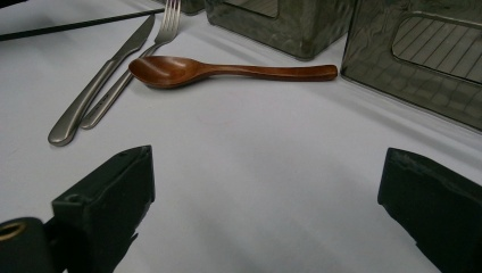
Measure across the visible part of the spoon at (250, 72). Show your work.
Physical span ≈ 17.7 cm
Endpoints: (131, 72), (337, 72)
Span in pixels = 337 - 131 = 206 px
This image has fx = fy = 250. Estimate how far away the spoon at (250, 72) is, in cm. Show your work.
Depth = focal length × physical span / span in pixels = 250 × 17.7 / 206 = 21.5 cm
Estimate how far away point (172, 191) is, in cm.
15.4
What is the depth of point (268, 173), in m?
0.155
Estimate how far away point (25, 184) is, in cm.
16.9
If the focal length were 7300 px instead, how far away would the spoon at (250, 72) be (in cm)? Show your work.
Depth = focal length × physical span / span in pixels = 7300 × 17.7 / 206 = 627.2 cm
